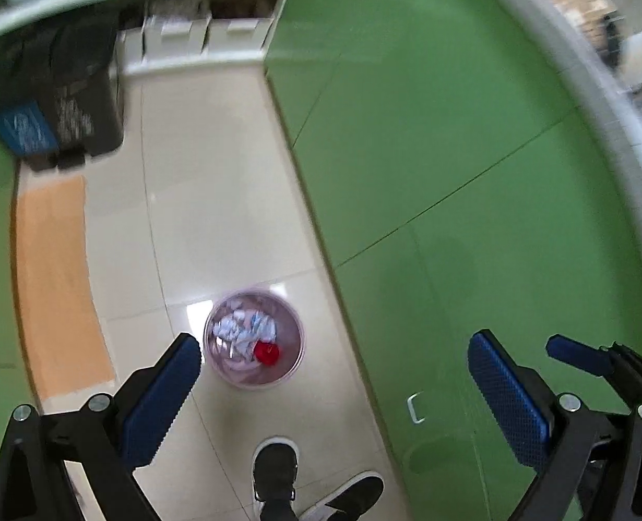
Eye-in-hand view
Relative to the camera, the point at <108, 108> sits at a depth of 640 mm.
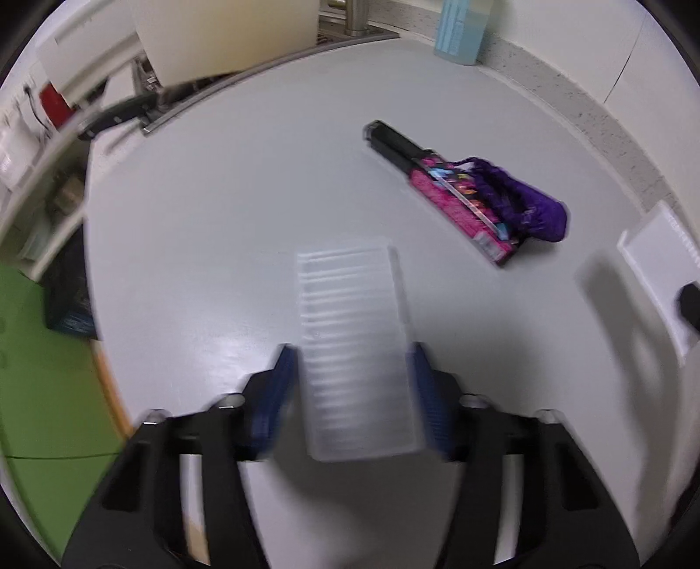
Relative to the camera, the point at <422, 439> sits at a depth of 112 mm.
